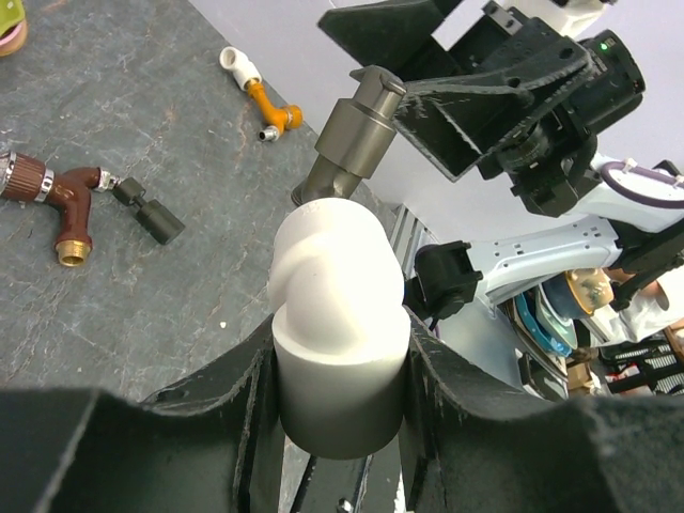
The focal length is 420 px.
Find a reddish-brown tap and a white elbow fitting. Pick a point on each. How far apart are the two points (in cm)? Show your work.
Reddish-brown tap: at (27, 181), depth ≈ 33.2 cm
White elbow fitting: at (336, 282), depth ≈ 10.0 cm
Offset across the image ≈ 26.3 cm
Depth offset = 33.2 − 10.0 = 23.2 cm
Total distance = √(offset across the image² + depth offset²) = √(26.3² + 23.2²) = 35.1 cm
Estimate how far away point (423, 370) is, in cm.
9.1
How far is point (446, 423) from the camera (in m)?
0.069
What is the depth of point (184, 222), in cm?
46.2
